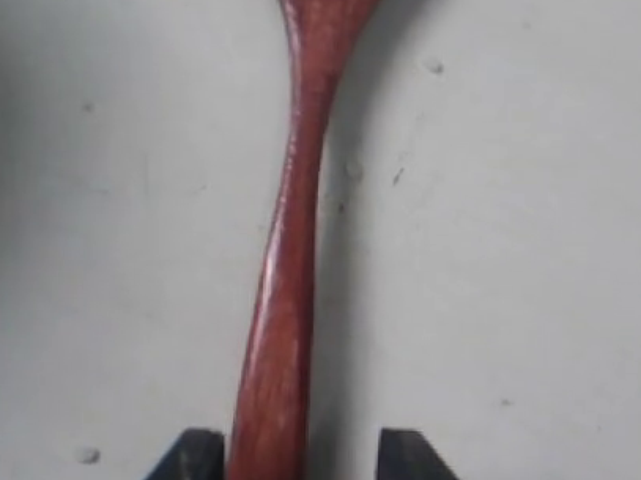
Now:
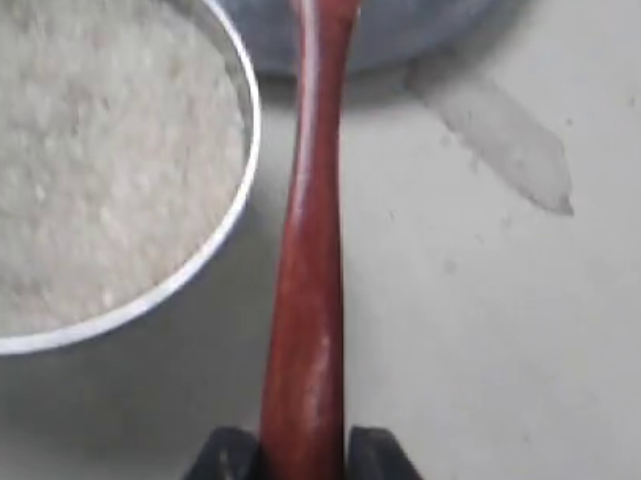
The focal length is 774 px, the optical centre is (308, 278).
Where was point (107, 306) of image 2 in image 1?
out of view
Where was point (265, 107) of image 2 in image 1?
out of view
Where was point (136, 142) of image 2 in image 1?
out of view
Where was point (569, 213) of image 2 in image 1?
out of view
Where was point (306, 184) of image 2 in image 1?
moved
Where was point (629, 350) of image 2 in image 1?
out of view
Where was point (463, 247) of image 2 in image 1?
out of view
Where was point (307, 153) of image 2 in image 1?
moved
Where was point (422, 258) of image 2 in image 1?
out of view
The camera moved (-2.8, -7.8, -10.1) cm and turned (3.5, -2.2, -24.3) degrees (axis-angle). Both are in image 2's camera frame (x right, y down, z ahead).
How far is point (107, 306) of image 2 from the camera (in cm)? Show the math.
Match in image 1: out of view, so can't triangulate
Estimated depth ≈ 21.0 cm
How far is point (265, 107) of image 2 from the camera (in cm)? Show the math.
Match in image 1: out of view, so can't triangulate
Estimated depth ≈ 29.6 cm
